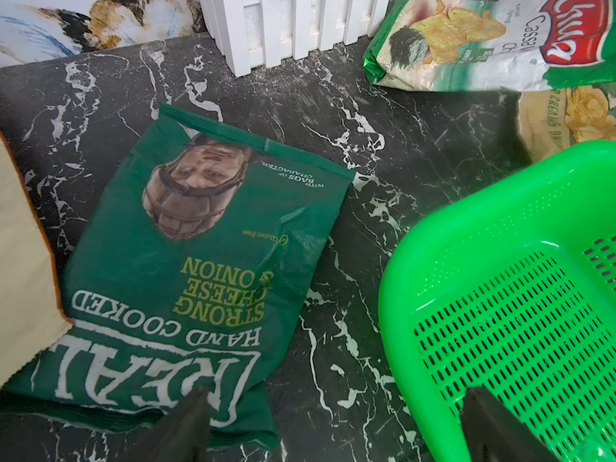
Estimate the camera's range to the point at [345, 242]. 279 mm
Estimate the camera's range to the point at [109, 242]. 233 mm
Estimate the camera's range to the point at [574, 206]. 242 mm
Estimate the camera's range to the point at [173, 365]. 189 mm
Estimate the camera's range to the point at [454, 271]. 240 mm
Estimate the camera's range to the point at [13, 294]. 225 mm
